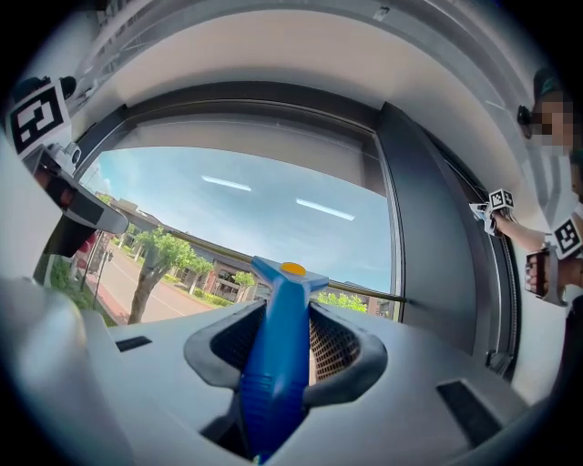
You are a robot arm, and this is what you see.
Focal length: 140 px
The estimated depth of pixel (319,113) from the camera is 40.9 centimetres.
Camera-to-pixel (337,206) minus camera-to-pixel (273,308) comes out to 34.2 centimetres.
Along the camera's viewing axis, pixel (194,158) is 51.1 centimetres out.
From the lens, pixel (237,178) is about 47.2 centimetres away.
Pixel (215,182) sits 47.3 centimetres from the camera.
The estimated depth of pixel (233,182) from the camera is 46.9 centimetres.
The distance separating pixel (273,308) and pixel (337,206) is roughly 40.9 centimetres.
